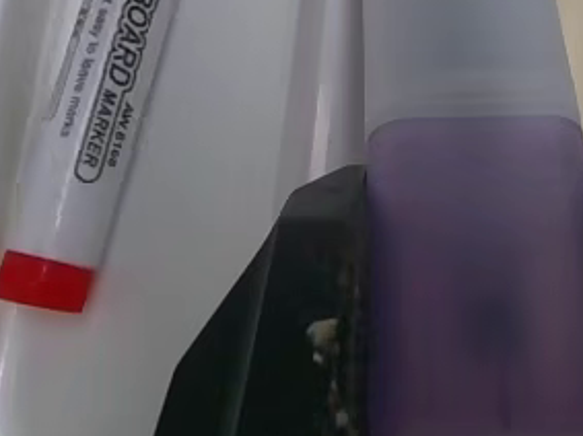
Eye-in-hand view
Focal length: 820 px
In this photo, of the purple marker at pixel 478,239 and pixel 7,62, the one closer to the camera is the purple marker at pixel 478,239.
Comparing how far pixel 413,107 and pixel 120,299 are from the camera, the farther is pixel 120,299.
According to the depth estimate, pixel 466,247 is 8.4 cm from the camera.
